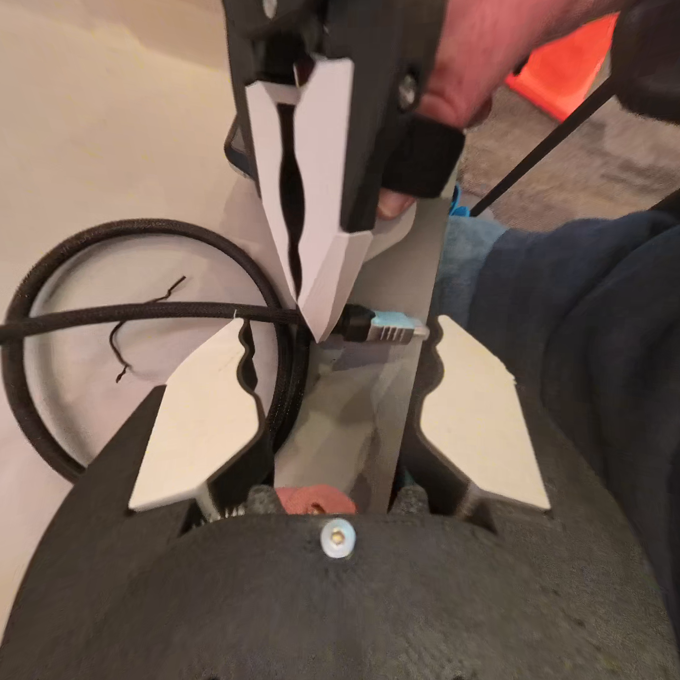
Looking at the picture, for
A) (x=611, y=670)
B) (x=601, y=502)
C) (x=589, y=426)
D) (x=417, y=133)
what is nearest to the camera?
(x=611, y=670)

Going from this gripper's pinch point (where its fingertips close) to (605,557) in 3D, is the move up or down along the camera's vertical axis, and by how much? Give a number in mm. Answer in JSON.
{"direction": "down", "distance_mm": 48}

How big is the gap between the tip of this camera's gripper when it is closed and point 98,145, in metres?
0.17

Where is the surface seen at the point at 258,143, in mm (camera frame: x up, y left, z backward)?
(79, 33, -115)

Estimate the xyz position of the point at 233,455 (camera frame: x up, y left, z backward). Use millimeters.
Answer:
(-27, 25, -66)

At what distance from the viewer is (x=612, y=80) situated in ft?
0.47

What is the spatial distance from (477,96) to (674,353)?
5.34 inches

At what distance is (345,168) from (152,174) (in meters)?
0.14

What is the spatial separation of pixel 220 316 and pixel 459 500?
0.394ft

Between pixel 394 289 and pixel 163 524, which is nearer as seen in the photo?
pixel 163 524

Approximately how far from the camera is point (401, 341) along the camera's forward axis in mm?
153

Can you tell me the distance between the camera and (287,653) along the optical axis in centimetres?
3.8

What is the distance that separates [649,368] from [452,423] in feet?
0.41

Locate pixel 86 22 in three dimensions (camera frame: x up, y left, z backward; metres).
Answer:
(0.186, 0.149, -0.167)

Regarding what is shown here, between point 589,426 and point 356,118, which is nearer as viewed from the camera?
point 356,118

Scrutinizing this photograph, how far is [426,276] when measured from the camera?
17.4cm

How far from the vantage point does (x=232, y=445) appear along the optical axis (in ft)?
0.23

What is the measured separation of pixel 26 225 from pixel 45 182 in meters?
0.03

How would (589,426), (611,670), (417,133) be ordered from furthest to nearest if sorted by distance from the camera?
(589,426)
(417,133)
(611,670)

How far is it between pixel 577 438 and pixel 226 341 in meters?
0.18

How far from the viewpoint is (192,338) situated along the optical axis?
0.16 m

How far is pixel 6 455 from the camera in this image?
14.0cm

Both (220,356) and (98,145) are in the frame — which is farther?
(98,145)

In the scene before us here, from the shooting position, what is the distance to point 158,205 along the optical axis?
16.1 cm

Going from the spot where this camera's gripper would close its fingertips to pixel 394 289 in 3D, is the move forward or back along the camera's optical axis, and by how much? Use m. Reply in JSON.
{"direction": "forward", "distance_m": 0.028}

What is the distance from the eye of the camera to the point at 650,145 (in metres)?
1.07

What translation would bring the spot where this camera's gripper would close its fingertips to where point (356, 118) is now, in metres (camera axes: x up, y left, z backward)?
(0.046, -0.004, 0.069)
